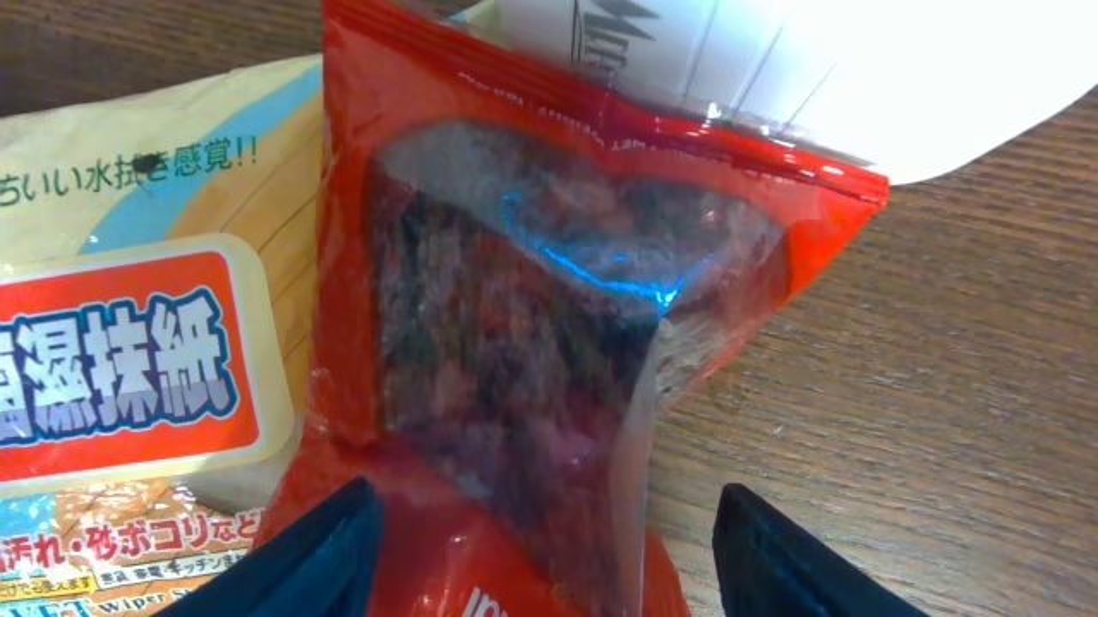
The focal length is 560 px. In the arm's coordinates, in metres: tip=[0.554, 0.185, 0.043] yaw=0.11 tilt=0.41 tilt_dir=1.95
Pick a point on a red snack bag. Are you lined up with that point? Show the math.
Red snack bag: pixel (570, 239)
Spot straight below the gripper: (565, 439)
Error right in the picture ≈ 0.004 m
Error up in the picture ≈ 0.047 m
Picture right, in the arm's axes = (cos(yaw), sin(yaw)) = (cos(0.11), sin(0.11)) = (0.994, 0.110)
Picture up, in the arm's axes = (-sin(yaw), cos(yaw)) = (-0.110, 0.994)
Move = error right · picture right + error up · picture up = 0.004 · (0.994, 0.110) + 0.047 · (-0.110, 0.994) = (-0.001, 0.047) m
Goal = tip + move = (0.554, 0.185) + (-0.001, 0.047) = (0.553, 0.232) m
Length of the move = √((-0.001)² + 0.047²) = 0.047 m
Lined up (within 0.02 m)? 0.047 ≥ 0.02, so no
